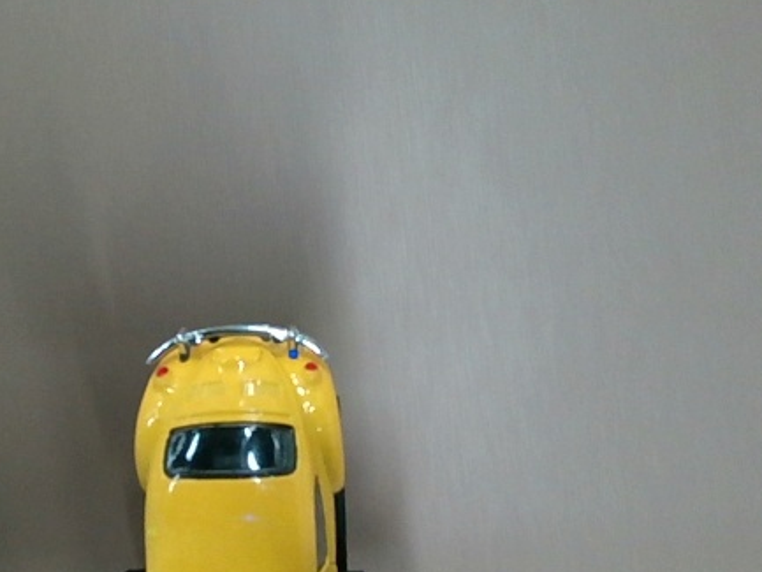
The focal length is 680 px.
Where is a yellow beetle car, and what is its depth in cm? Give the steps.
Pixel: (240, 444)
Opposite edges: (146, 544), (337, 544)
Size in the image = 337 - 146 = 191 px
Real size: about 3.9 cm
Depth = focal length * real size / size in the image = 680 * 3.9 / 191 = 13.9 cm
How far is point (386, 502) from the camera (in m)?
0.185
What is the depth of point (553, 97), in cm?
17.3
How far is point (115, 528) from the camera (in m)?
0.187
